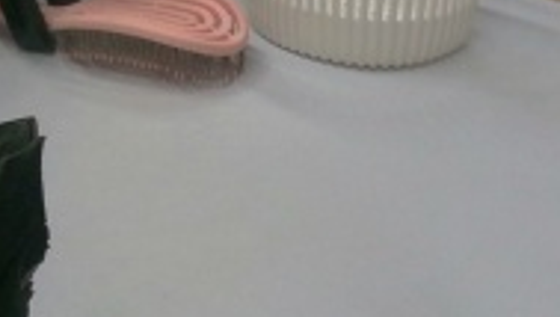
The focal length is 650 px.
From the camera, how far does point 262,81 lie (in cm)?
36.2

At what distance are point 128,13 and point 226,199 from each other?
14.5 cm

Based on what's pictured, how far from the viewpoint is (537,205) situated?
0.272m

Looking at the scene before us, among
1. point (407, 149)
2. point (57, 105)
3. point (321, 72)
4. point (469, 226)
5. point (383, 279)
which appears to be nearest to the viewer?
point (383, 279)

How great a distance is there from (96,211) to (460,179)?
157mm

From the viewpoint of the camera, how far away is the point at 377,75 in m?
0.369

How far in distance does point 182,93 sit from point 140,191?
0.088 m

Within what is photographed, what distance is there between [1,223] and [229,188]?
0.663ft

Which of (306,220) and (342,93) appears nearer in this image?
(306,220)

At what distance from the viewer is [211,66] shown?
36.8 cm

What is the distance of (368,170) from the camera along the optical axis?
0.292 meters

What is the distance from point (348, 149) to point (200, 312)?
0.384ft

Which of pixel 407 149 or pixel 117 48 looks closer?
pixel 407 149

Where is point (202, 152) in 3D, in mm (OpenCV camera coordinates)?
(-37, -3, 303)

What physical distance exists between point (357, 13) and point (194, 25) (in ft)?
0.295

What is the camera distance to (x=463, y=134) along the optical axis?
0.318m

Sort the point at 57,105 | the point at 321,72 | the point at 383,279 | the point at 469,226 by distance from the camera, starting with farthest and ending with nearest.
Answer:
1. the point at 321,72
2. the point at 57,105
3. the point at 469,226
4. the point at 383,279

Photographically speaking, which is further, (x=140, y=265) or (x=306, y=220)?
(x=306, y=220)

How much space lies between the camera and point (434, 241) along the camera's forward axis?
0.253m

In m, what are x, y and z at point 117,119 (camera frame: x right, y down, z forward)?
(-0.084, -0.020, 0.326)

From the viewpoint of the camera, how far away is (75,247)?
24.8 centimetres

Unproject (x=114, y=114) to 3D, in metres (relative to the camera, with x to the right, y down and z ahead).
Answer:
(-0.087, -0.023, 0.332)

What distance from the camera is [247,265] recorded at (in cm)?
24.2
